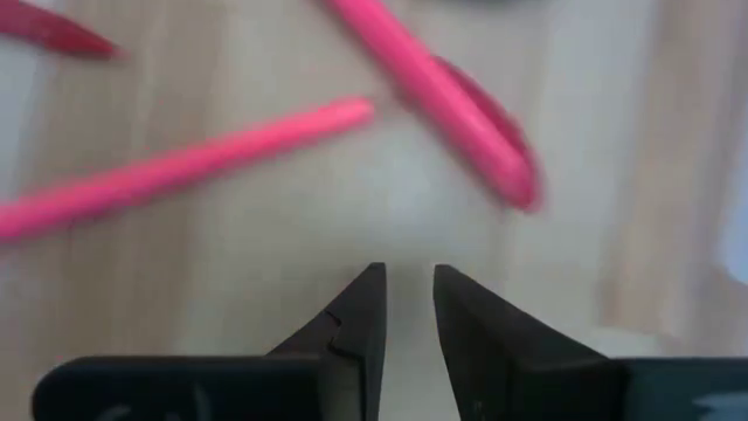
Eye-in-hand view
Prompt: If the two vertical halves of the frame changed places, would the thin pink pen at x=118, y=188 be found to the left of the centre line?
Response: No.

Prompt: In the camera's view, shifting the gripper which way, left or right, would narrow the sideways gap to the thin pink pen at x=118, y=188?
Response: Left.

